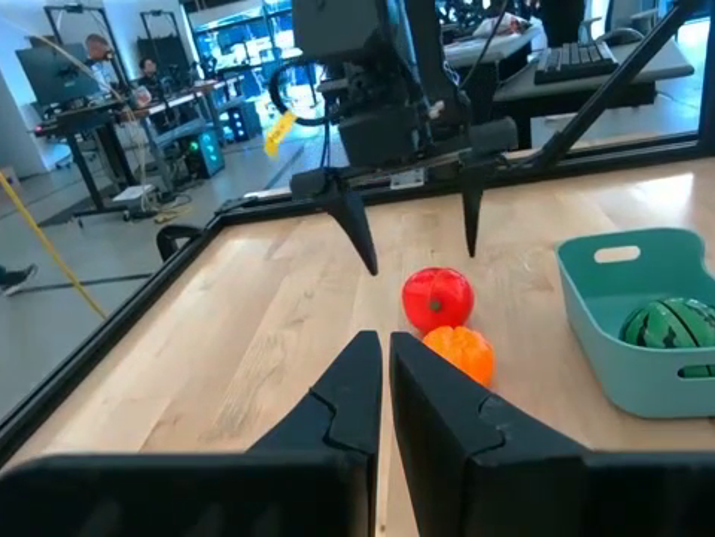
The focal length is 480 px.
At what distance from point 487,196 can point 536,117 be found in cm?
45.3

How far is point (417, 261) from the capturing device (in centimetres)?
55.3

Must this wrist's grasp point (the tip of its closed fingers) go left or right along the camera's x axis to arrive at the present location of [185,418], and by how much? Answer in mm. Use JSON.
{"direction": "left", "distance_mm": 145}

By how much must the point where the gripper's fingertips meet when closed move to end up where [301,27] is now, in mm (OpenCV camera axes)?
(-42, -170, 190)

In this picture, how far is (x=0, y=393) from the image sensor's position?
6.870ft

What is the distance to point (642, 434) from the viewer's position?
0.953 ft

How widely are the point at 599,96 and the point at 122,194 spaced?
14.058 feet

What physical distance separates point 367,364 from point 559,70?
3.574 ft

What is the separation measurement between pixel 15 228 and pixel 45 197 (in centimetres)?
43.8

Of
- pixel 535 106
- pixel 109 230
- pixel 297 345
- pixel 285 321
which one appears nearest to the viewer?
pixel 297 345

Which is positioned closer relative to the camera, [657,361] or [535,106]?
[657,361]

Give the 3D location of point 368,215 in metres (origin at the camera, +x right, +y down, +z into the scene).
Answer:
(0.016, -0.079, 0.722)

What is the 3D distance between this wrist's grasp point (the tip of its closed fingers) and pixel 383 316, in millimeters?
353

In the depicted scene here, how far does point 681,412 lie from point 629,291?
13.7cm

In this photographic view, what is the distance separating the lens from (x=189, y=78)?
173.27 inches

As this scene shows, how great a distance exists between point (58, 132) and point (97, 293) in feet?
5.127

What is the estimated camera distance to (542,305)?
1.410 feet

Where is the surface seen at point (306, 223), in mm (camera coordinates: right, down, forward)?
(-79, -69, 740)

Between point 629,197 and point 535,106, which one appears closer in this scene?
point 629,197

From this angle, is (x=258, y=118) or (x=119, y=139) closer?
(x=119, y=139)

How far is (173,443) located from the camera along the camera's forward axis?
35.8cm

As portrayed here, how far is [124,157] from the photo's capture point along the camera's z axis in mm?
4226

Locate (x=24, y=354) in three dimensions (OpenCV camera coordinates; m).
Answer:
(-1.688, 0.434, 2.368)

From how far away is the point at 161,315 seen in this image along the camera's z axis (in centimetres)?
55.2

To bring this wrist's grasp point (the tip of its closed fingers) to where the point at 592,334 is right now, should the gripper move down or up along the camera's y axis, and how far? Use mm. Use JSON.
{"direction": "down", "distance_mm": 22}

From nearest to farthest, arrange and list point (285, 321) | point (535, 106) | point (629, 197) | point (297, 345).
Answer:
point (297, 345) → point (285, 321) → point (629, 197) → point (535, 106)

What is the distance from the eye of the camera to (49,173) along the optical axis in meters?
5.239
